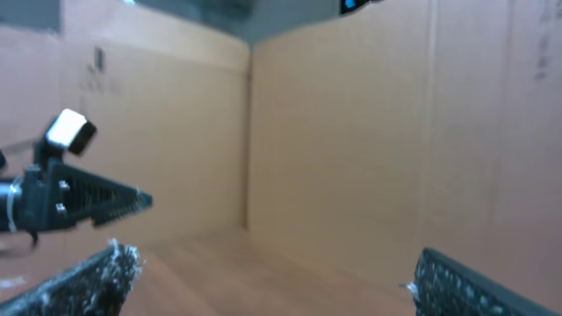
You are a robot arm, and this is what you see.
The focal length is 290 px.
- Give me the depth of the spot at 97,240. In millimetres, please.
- 880mm
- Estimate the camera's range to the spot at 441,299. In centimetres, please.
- 8.1cm
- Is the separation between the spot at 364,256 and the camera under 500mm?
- no
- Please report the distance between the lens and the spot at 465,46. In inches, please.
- 23.1in
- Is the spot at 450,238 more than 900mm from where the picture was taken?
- no
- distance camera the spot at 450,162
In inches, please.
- 24.3in
